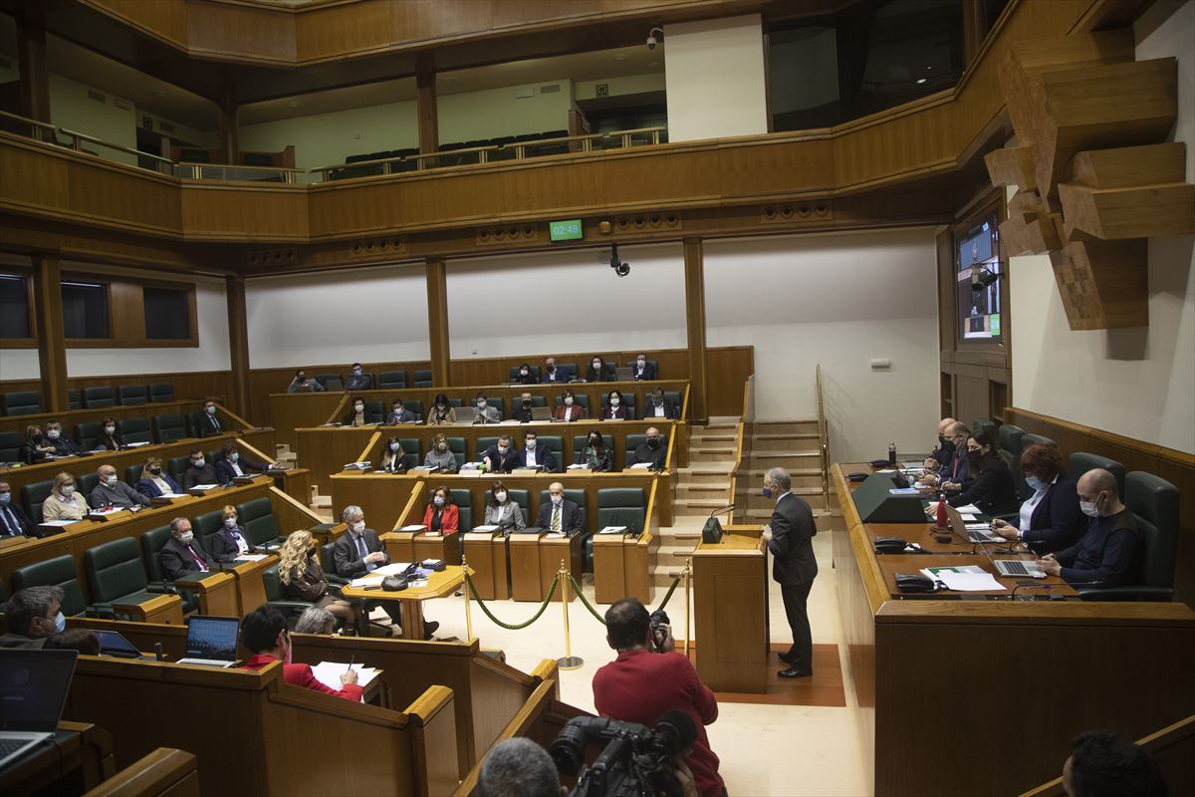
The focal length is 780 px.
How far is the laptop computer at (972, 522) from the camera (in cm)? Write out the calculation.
Endpoints: (948, 506), (1005, 540)
Actual size ~ 37.9 cm
Apparent size = sqrt((1005 - 948)**2 + (540 - 506)**2) = 66 px
Depth = focal length * actual size / apparent size = 780 * 37.9 / 66 = 447.9 cm
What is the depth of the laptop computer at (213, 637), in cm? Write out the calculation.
Endpoints: (185, 640), (238, 640)
Actual size ~ 22.4 cm
Apparent size = 238 - 185 = 53 px
Depth = focal length * actual size / apparent size = 780 * 22.4 / 53 = 329.7 cm
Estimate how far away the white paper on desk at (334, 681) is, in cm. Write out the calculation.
Endpoints: (319, 662), (368, 687)
Actual size ~ 26.5 cm
Apparent size = sqrt((368 - 319)**2 + (687 - 662)**2) = 55 px
Depth = focal length * actual size / apparent size = 780 * 26.5 / 55 = 375.8 cm
